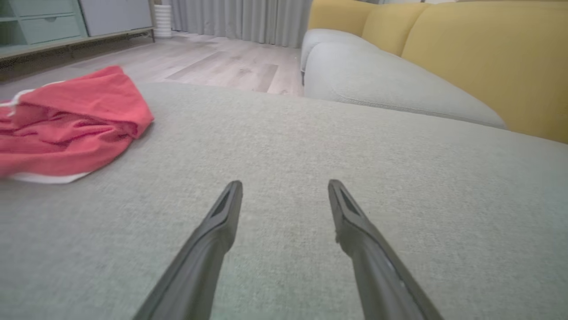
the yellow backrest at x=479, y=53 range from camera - 800 millimeters
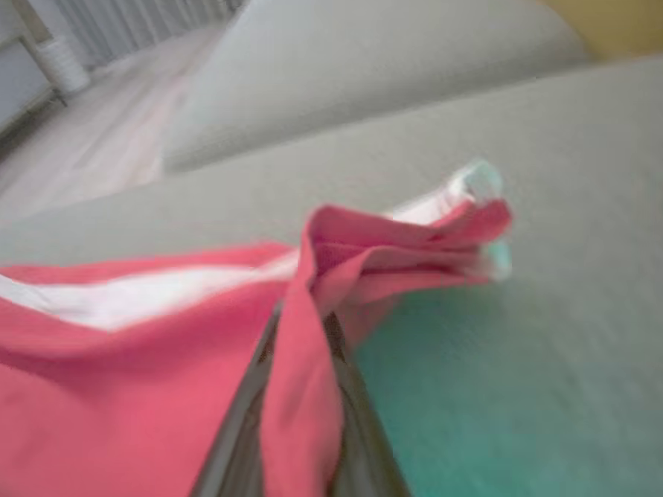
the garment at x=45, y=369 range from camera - 146 millimeters
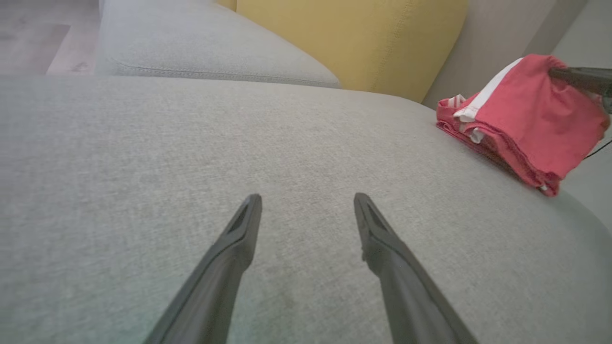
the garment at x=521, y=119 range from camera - 284 millimeters
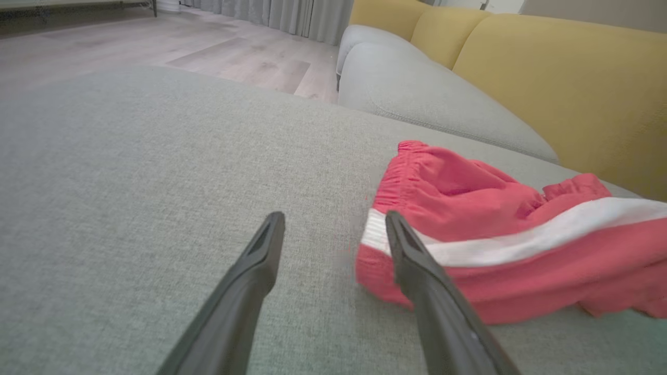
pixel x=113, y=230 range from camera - 143 millimeters
